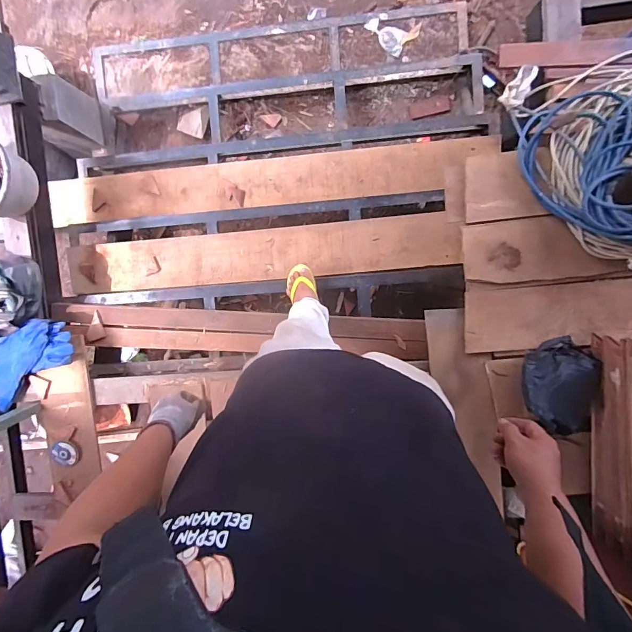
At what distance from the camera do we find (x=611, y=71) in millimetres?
1147

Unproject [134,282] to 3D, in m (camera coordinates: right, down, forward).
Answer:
(-0.720, -0.133, 1.466)

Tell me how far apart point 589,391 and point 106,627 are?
1.331 meters

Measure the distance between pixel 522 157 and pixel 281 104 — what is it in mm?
1088

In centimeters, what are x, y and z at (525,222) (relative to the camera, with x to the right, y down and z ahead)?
(58.4, -26.7, 116.7)

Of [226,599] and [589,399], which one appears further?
[589,399]

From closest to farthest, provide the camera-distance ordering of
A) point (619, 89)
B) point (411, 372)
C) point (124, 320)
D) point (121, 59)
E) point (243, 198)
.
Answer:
1. point (411, 372)
2. point (619, 89)
3. point (124, 320)
4. point (243, 198)
5. point (121, 59)

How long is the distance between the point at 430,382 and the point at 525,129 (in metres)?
0.856

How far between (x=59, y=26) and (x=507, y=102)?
6.465ft

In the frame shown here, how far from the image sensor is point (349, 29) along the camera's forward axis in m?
1.716

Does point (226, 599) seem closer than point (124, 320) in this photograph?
Yes

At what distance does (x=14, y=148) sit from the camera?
1145 mm

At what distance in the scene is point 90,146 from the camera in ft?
5.234

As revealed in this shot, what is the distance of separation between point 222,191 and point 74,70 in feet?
3.337

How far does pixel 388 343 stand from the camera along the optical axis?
1.340 metres

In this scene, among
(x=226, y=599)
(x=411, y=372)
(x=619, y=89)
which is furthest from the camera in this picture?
(x=619, y=89)

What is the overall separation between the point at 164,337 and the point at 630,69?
1.599 meters

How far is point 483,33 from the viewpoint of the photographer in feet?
5.806

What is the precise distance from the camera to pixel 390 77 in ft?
5.683

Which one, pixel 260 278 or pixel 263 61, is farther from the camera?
pixel 263 61

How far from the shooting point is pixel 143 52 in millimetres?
1686

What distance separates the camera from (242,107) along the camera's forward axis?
68.93 inches

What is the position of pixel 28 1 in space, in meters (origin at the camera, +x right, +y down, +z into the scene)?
(-1.355, -1.483, 1.664)
